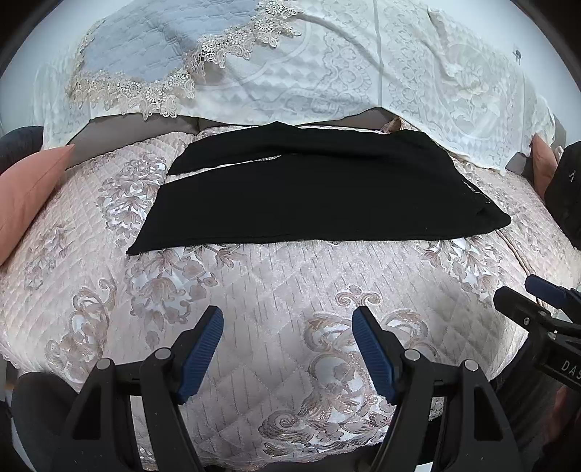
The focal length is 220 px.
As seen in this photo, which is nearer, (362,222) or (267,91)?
(362,222)

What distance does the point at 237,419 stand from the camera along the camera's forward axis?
12.6cm

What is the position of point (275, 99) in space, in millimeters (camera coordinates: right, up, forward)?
(-27, 358, 446)

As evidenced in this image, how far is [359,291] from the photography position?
194 millimetres

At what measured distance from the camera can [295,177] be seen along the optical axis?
307 millimetres

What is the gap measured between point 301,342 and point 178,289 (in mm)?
121

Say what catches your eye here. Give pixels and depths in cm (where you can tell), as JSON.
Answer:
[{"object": "white lace cover", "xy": [327, 73]}, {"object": "quilted pink bedspread", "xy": [254, 291], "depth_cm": 19.3}, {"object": "grey-blue lace-trimmed cloth", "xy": [163, 47]}]

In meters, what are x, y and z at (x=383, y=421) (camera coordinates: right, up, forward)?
(0.075, -0.134, 0.124)

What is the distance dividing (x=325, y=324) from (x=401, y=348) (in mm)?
100

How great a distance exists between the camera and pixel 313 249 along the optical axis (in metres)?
0.225

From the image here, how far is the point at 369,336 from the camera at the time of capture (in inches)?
3.52

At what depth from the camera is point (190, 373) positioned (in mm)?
68

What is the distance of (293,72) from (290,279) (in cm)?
49.3

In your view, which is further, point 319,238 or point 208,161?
point 208,161

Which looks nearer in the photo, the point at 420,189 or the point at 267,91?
the point at 420,189

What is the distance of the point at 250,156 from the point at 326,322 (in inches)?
11.75

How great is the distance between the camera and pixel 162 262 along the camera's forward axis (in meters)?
0.213

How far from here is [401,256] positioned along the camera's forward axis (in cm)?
22.1
